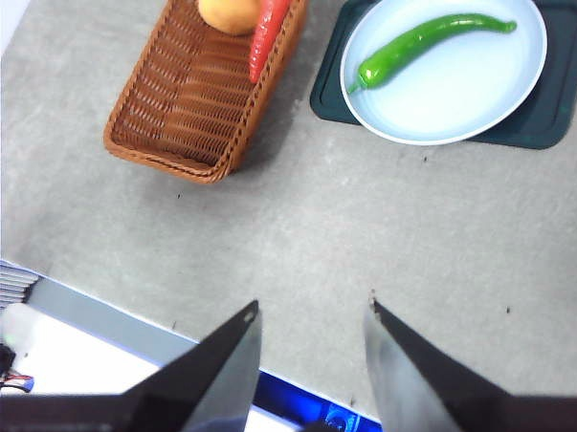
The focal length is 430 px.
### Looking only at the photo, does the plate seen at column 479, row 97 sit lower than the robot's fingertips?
No.

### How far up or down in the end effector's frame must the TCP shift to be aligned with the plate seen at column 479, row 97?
Shift 0.038 m up.

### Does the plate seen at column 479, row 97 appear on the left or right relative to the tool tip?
I'm going with right.

